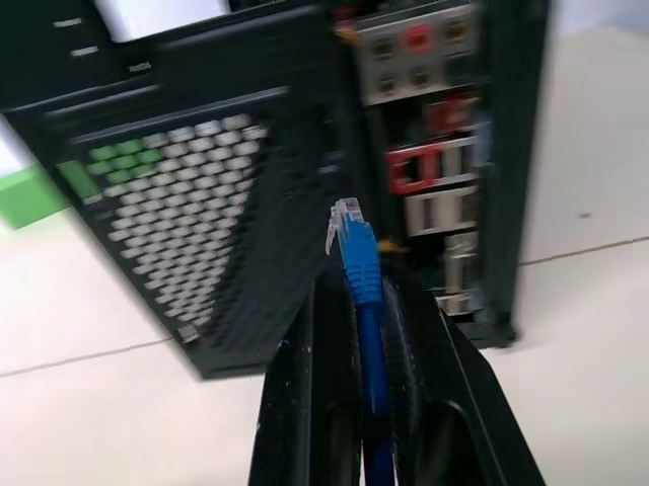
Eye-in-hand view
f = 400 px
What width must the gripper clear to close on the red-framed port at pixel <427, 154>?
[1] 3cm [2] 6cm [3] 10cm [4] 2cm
4
